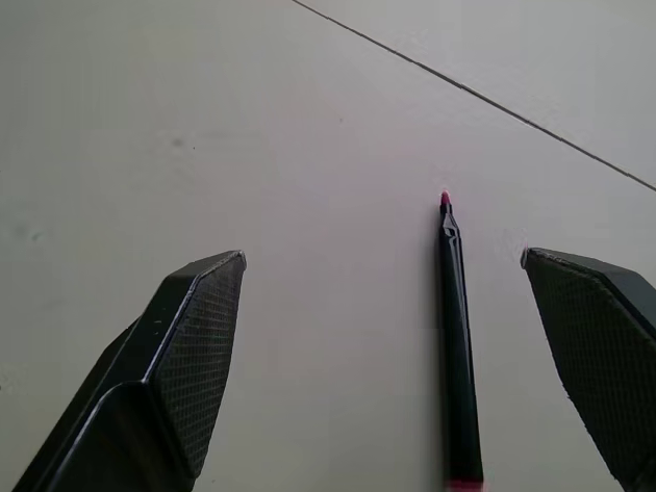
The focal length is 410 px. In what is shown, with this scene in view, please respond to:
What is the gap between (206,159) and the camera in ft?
0.594

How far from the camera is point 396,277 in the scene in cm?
16.1

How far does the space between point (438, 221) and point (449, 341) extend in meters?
0.053

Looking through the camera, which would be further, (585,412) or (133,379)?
(585,412)

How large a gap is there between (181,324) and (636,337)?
0.232 ft

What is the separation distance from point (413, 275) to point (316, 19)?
170mm

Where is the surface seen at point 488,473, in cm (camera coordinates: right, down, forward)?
(5.0, 7.0, 12.6)

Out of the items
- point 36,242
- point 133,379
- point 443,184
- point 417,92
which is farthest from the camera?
point 417,92

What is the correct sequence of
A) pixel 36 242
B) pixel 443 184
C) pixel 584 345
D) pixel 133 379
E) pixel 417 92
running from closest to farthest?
pixel 133 379 → pixel 584 345 → pixel 36 242 → pixel 443 184 → pixel 417 92

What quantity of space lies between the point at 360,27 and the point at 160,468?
0.809 feet

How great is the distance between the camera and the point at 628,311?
2.52 inches

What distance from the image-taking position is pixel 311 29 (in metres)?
0.235

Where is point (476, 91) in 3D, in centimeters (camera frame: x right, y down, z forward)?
(8.0, -8.4, 22.2)

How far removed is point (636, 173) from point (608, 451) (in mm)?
172

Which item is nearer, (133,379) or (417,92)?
(133,379)

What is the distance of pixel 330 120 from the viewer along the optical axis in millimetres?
202

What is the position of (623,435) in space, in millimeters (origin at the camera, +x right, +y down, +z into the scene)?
(48, 31, 67)

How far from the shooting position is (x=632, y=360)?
63 mm

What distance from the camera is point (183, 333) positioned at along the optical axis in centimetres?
6.6

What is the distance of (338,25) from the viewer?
23.9 cm

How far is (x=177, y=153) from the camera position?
0.596ft

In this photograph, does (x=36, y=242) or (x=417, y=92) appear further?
(x=417, y=92)

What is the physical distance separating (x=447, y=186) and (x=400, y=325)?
0.232ft
